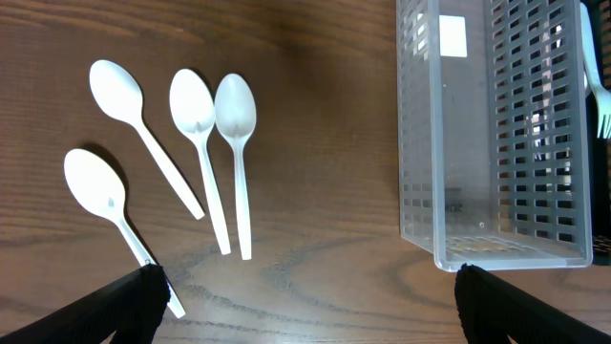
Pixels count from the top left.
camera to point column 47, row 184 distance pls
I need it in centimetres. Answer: about 26.5 cm
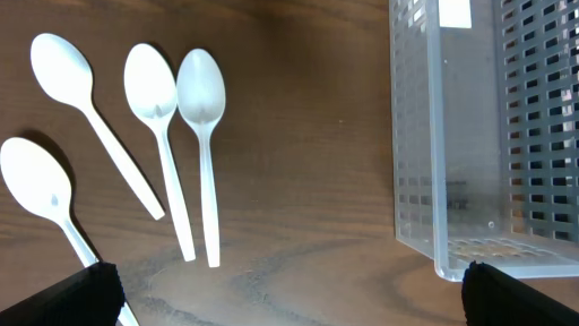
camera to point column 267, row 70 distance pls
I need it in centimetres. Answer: about 30.6 cm
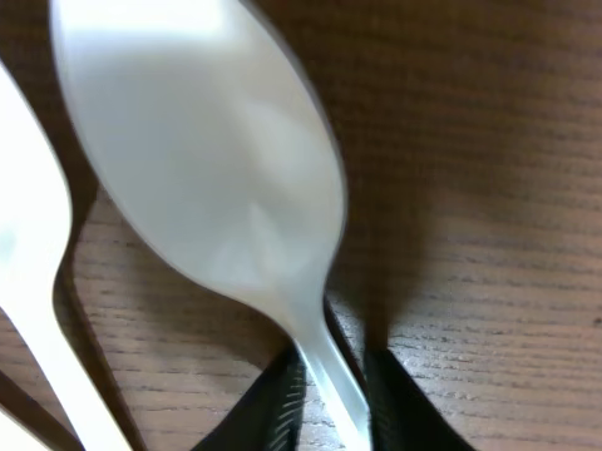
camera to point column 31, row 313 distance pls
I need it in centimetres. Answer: about 8.8 cm
